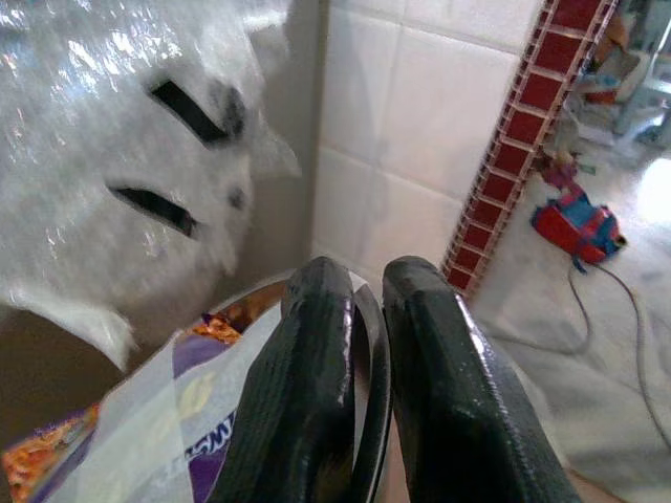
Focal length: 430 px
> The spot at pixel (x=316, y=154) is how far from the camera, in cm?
78.1 cm
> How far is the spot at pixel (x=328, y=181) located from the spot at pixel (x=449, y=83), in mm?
288 mm
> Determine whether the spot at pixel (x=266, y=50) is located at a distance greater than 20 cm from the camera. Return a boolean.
True
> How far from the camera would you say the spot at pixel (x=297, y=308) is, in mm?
72 mm
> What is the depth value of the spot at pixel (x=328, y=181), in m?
0.808 m
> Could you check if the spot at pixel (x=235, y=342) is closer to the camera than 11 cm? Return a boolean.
False
